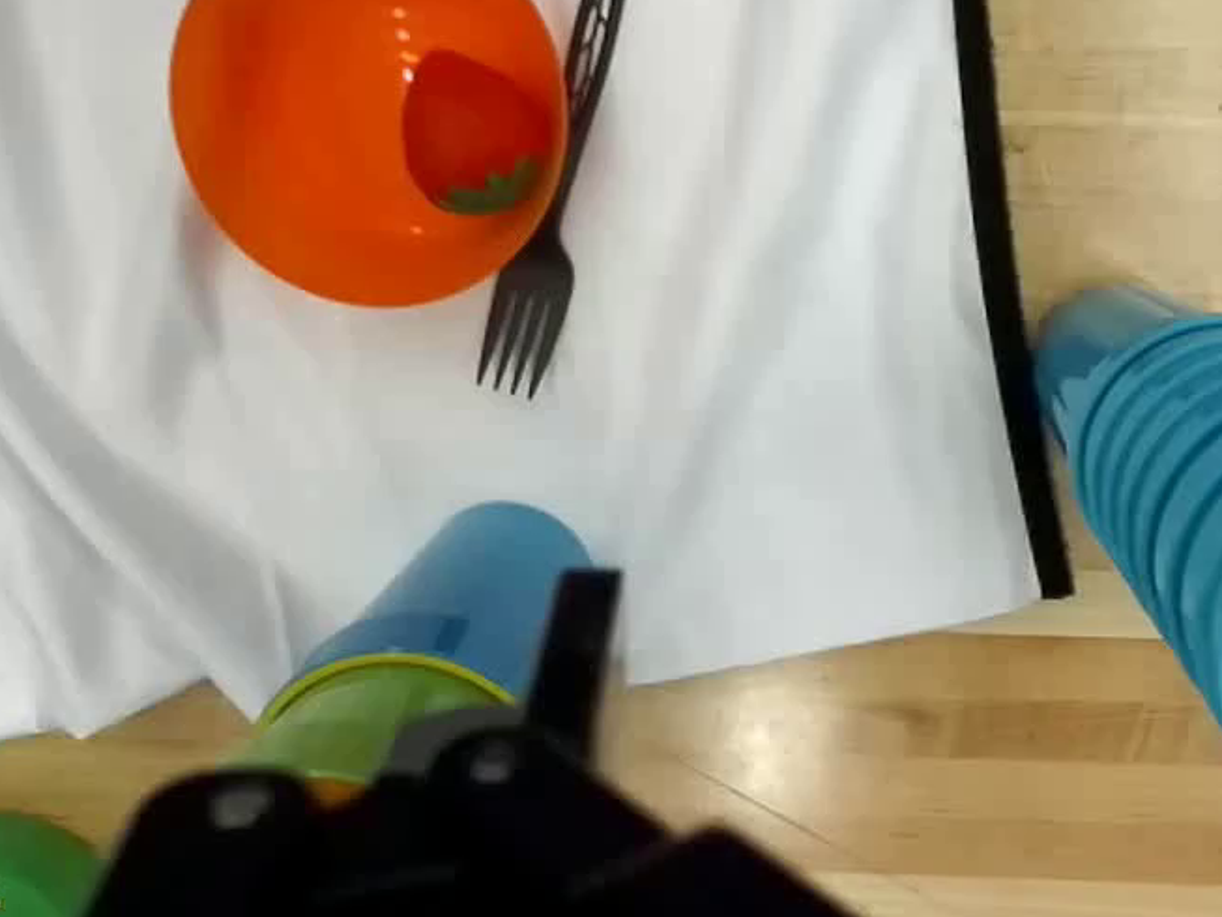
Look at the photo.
| dist the black fork at (534, 287) to the red strawberry at (465, 120) (centimetres) | 7 |
| point-to-point distance the orange bowl at (305, 92)–the white cloth at (792, 188) (centimetres) | 16 |
| the red strawberry span across (centimetres) | 4 |
